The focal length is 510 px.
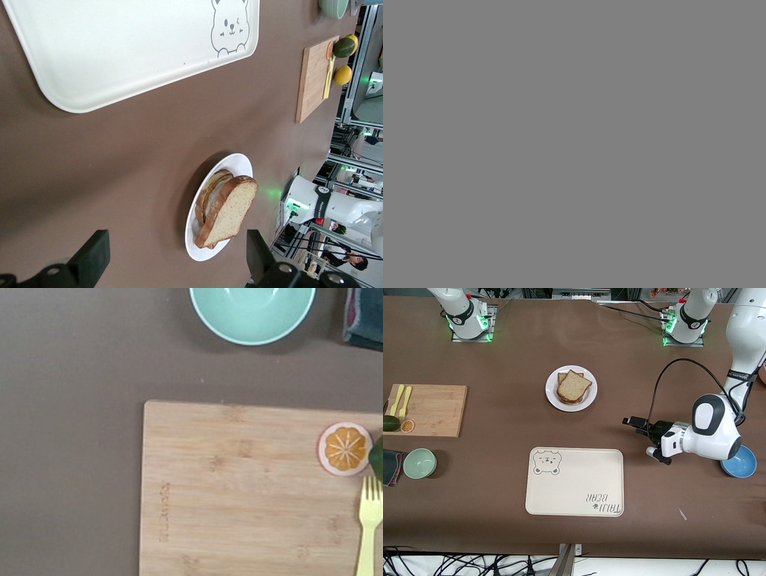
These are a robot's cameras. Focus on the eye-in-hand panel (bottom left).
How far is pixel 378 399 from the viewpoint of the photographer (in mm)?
536

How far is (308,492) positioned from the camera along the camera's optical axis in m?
0.546

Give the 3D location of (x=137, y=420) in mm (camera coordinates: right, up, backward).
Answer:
(-59, 13, -567)

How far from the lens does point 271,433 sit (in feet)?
1.772

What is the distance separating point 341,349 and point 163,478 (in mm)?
234

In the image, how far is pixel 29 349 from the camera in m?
0.568

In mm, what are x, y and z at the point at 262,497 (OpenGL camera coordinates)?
(78, -70, -552)

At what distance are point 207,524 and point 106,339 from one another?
22.9cm

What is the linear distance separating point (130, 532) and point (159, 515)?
0.045 meters

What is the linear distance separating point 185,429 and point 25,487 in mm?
199

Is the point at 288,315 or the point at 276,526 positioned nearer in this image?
the point at 288,315

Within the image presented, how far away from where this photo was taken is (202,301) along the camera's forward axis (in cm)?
50.2

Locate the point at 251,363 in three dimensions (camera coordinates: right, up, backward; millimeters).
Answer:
(64, 74, -544)

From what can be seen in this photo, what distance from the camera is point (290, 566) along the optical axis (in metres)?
0.562

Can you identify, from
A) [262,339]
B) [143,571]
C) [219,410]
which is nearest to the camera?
[262,339]

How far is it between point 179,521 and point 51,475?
0.506 ft

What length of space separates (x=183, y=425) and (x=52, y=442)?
151 mm

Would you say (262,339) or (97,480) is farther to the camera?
(97,480)

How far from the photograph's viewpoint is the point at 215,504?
559 millimetres

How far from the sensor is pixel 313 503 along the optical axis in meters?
0.548

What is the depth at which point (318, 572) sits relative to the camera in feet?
1.837

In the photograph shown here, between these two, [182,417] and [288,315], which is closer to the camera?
[288,315]

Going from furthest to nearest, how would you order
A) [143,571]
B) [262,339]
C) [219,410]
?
[143,571] > [219,410] > [262,339]
